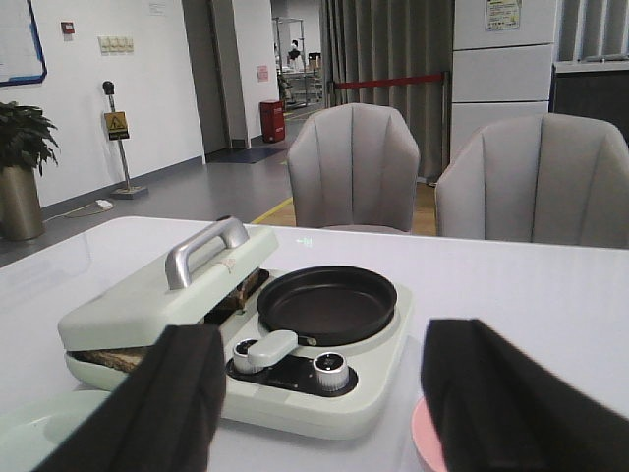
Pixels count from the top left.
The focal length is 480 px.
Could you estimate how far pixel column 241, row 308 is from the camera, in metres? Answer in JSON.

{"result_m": 0.587}

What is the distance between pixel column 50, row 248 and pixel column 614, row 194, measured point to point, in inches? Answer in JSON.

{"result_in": 49.6}

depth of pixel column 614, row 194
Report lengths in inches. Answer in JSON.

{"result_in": 44.4}

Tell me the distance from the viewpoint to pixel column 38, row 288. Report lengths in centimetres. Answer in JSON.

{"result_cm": 83.3}

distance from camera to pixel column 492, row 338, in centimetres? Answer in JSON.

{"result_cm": 9.5}

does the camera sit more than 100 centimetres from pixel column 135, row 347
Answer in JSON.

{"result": false}

